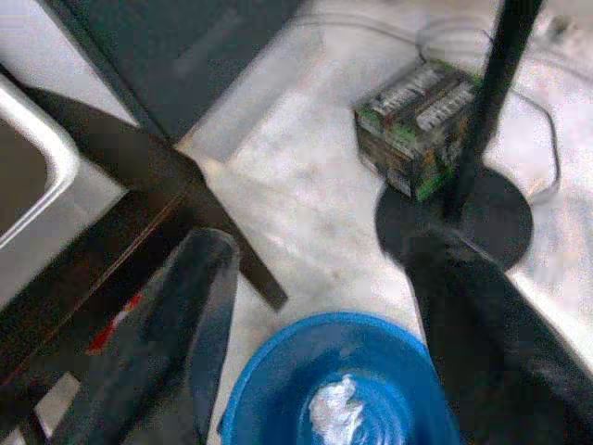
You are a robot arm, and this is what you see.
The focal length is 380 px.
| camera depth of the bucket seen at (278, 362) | 0.491 metres |
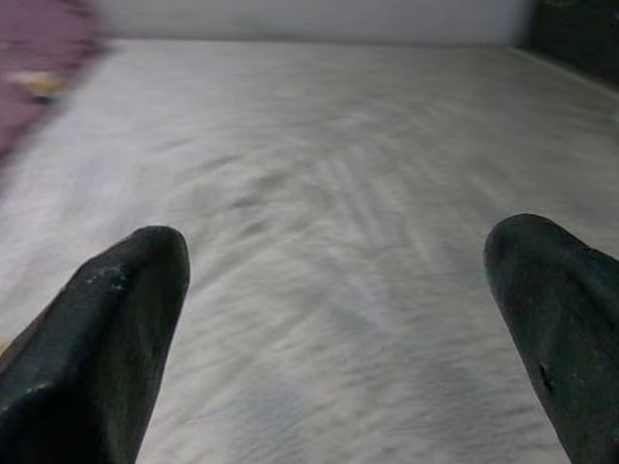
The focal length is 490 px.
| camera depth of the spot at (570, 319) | 0.073 metres |
